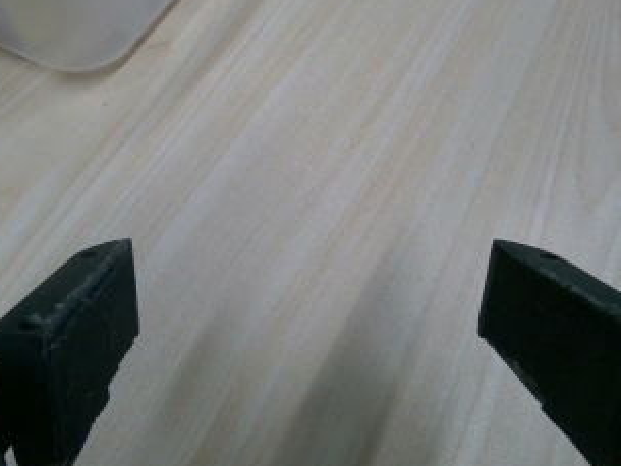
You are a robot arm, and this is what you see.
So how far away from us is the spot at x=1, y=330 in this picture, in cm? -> It's roughly 5.9 centimetres from the lens.
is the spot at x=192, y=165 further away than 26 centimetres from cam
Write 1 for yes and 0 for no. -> 0
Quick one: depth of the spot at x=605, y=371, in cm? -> Its depth is about 7.1 centimetres.
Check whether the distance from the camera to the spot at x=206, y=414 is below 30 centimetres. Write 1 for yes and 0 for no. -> 1
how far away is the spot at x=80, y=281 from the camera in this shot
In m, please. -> Somewhere near 0.072 metres.
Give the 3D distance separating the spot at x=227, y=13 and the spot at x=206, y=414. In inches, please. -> Straight line: 6.2 inches.
